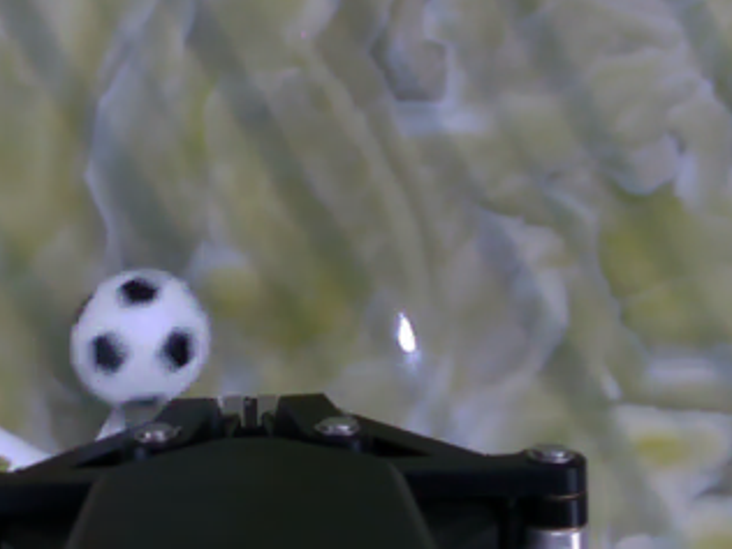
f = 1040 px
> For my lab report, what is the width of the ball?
Best guess: 3.6 cm.
